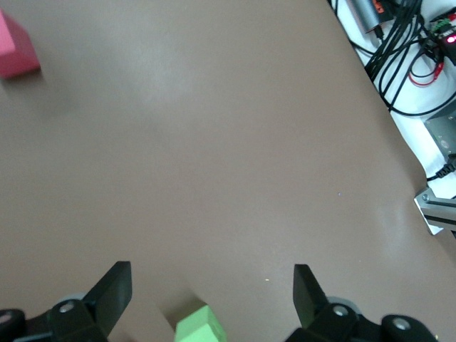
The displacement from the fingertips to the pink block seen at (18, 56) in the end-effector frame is thirty centimetres left, twenty-one centimetres up and twenty-five centimetres forward.
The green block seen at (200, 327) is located twenty-nine centimetres from the end effector's fingertips.
